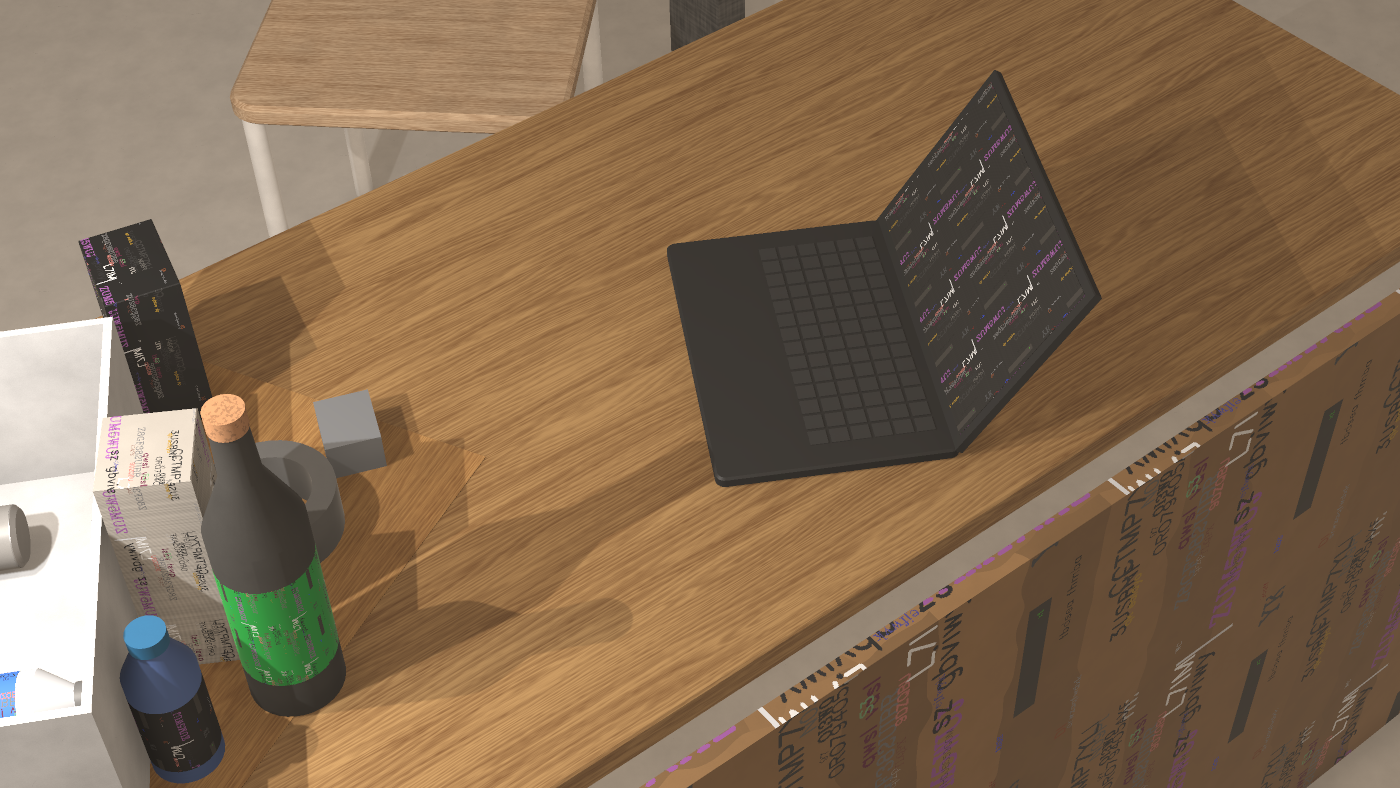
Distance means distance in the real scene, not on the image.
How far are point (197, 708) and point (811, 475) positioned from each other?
0.550m

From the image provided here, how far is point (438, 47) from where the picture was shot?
2546 millimetres

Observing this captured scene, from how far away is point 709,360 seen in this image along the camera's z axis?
1.757m

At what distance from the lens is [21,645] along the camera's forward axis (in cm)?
155.4

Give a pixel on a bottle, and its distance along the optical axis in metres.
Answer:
[268, 572], 1.383 metres

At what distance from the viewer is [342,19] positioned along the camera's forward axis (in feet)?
8.522

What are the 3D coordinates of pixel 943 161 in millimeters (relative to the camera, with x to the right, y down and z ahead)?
(229, -218, 1817)

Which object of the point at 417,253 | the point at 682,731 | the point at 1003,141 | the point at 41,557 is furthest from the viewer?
the point at 682,731

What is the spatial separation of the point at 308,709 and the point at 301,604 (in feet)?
0.390

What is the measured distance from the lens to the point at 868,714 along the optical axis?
55.60 inches

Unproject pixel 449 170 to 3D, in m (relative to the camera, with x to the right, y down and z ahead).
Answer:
(-0.256, -0.229, 1.981)

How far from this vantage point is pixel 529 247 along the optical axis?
1.892 metres

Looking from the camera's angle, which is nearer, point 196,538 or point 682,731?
point 196,538

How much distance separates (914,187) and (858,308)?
0.459 ft

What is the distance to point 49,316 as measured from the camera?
2.877 m

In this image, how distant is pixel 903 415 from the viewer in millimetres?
1701

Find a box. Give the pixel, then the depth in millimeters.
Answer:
[148,316], 1633 millimeters

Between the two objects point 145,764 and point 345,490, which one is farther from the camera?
point 345,490

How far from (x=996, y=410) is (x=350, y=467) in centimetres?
55.7
